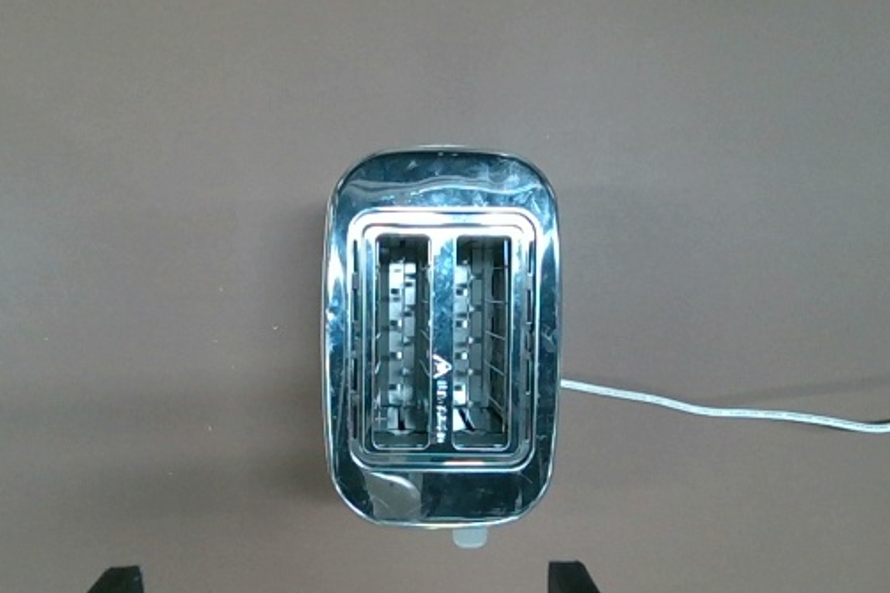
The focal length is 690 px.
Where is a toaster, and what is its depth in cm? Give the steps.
Pixel: (443, 338)
Edge pixels: (441, 149), (441, 526)
Apparent size = 526 - 149 = 377 px
Real size ≈ 24.7 cm
Distance = focal length × real size / apparent size = 690 × 24.7 / 377 = 45.2 cm
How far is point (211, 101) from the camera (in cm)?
61.2
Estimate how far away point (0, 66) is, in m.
0.61
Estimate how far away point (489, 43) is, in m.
0.61
